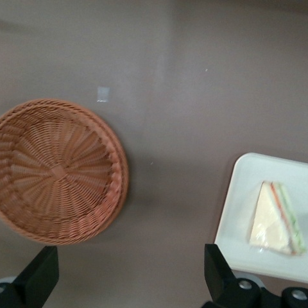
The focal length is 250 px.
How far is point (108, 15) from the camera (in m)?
0.493
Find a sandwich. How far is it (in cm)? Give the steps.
Position in the image: (278, 220)
Endpoints: (274, 251), (289, 195)
Span in the image = sqrt((289 - 274)^2 + (251 - 195)^2) = 58 px
Actual span ≈ 12.9 cm
Distance from the camera = focal length * actual span / span in the image = 250 * 12.9 / 58 = 55.6 cm
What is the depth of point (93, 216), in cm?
53.0
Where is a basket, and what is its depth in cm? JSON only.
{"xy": [53, 169], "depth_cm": 52.6}
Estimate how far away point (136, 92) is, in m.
0.515
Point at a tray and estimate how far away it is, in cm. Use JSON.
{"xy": [249, 174], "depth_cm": 53.6}
